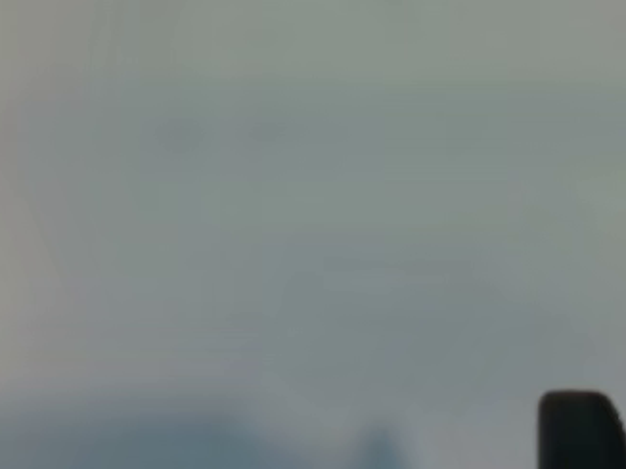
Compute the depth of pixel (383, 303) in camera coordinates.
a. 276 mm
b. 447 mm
a
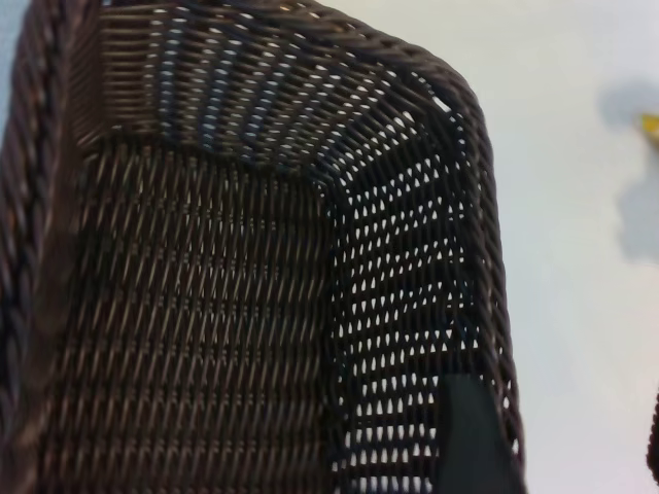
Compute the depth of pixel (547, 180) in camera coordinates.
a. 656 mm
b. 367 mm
b
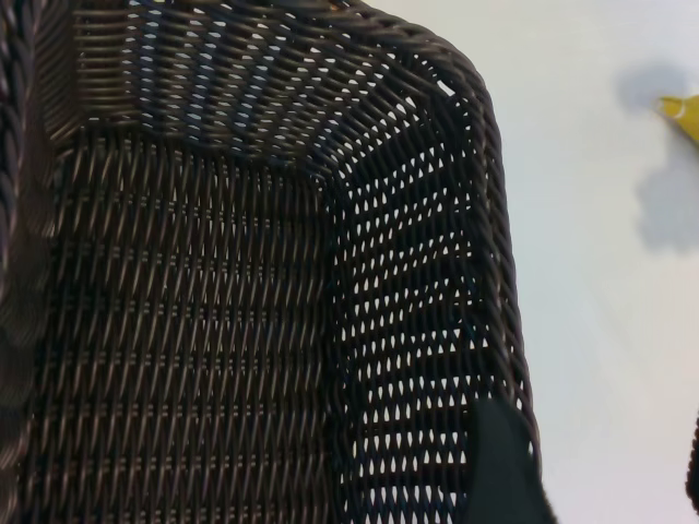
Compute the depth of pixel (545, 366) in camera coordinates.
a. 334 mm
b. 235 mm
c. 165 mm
a
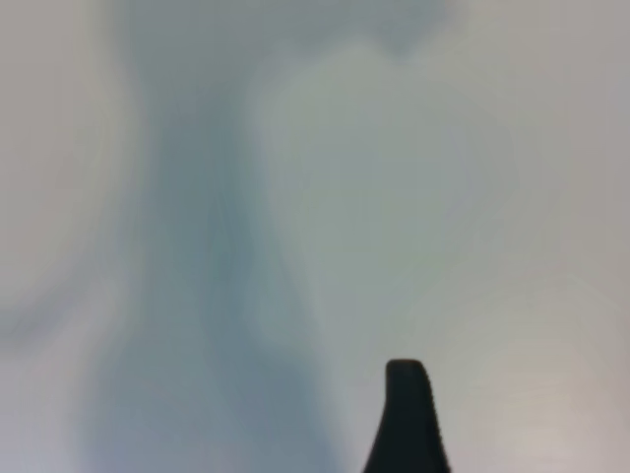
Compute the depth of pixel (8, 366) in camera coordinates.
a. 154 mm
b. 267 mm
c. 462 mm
b
